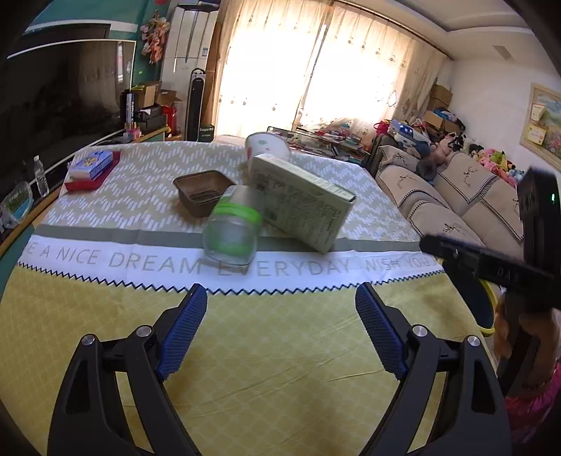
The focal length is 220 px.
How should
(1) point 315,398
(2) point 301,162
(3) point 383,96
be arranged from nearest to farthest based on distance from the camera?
(1) point 315,398 < (2) point 301,162 < (3) point 383,96

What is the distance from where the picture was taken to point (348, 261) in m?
0.240

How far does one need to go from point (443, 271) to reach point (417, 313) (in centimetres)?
12.9

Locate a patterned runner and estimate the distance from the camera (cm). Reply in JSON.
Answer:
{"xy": [140, 196], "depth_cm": 24.7}

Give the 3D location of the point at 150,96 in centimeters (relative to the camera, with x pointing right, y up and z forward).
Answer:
(-115.9, 121.7, 140.7)

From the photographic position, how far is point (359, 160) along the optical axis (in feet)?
7.944

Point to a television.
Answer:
[67, 102]

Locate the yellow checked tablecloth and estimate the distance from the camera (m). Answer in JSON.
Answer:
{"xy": [281, 379], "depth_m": 0.127}

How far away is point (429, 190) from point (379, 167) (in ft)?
2.085

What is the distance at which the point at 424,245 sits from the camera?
167 millimetres

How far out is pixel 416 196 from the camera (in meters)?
1.433

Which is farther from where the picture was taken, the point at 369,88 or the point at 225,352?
the point at 369,88

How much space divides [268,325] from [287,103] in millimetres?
2820

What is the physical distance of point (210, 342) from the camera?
138 millimetres

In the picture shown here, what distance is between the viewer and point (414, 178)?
1.597 metres

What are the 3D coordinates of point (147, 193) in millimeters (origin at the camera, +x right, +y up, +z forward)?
(-181, 52, 255)

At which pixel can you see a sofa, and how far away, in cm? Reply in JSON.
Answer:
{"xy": [456, 200], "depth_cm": 148.7}

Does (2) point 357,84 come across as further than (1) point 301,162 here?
Yes

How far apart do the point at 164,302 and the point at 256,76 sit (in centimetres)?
286.2

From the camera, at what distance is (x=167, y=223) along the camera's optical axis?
22.3cm

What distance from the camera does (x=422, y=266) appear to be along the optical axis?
268 millimetres
